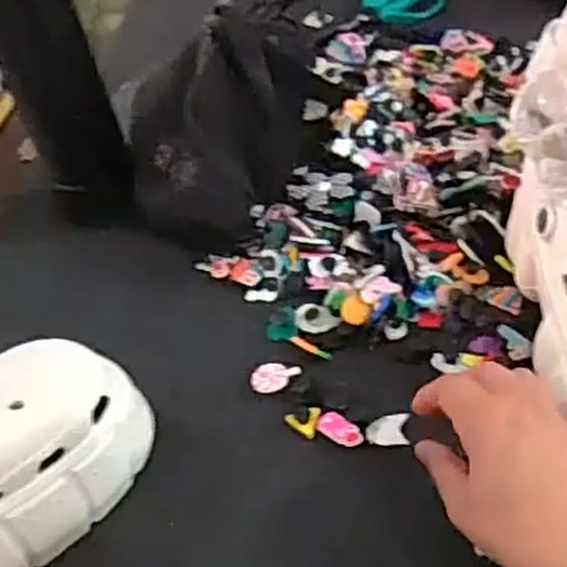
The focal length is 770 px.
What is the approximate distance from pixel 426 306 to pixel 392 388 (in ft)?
0.25

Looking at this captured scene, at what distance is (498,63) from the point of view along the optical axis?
0.76m

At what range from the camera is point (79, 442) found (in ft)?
1.41

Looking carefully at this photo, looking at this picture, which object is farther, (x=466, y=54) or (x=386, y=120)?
(x=466, y=54)

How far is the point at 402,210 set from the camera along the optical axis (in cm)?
58.9

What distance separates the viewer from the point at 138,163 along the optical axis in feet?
2.14

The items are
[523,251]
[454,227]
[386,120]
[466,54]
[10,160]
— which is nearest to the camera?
[523,251]

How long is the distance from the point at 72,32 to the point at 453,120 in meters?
0.29

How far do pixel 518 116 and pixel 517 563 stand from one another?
0.964 ft

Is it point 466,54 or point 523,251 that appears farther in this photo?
point 466,54

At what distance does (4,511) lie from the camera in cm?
41.0

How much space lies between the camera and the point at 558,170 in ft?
1.50

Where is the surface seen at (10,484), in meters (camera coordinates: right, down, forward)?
(-0.133, 0.102, 0.409)

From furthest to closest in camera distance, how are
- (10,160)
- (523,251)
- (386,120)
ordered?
(10,160), (386,120), (523,251)

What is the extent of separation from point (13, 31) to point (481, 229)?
343mm

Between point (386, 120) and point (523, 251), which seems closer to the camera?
point (523, 251)

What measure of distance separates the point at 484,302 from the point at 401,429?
0.400ft

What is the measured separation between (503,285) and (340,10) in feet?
1.58

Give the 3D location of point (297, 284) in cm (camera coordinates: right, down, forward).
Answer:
(1.3, 0.3, 57.5)

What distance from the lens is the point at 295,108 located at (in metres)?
0.75

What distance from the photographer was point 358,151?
0.65 meters

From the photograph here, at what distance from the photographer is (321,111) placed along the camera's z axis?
0.75 metres

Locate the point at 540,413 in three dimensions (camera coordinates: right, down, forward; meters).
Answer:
(0.122, 0.061, 0.350)
